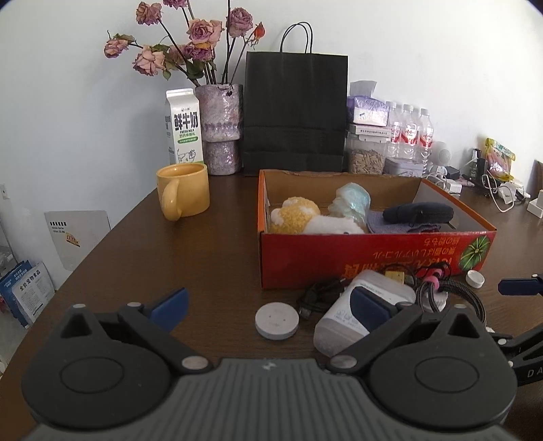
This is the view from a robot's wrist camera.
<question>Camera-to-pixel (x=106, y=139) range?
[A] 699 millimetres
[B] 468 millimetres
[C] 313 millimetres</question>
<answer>[A] 699 millimetres</answer>
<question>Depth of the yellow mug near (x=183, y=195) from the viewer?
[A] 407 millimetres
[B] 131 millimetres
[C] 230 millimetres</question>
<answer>[A] 407 millimetres</answer>
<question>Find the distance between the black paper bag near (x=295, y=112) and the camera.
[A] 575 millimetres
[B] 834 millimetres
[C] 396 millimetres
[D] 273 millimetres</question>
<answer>[A] 575 millimetres</answer>
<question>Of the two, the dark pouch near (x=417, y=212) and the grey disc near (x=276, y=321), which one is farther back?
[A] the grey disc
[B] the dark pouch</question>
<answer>[B] the dark pouch</answer>
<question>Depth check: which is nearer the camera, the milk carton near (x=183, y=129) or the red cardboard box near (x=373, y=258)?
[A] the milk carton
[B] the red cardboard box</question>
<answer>[B] the red cardboard box</answer>
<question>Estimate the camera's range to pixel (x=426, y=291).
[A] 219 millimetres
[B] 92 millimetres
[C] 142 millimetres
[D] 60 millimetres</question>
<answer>[A] 219 millimetres</answer>
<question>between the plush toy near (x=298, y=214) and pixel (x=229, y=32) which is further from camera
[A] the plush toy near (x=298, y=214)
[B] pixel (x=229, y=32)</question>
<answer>[B] pixel (x=229, y=32)</answer>
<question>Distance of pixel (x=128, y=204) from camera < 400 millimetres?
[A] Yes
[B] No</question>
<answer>[B] No</answer>
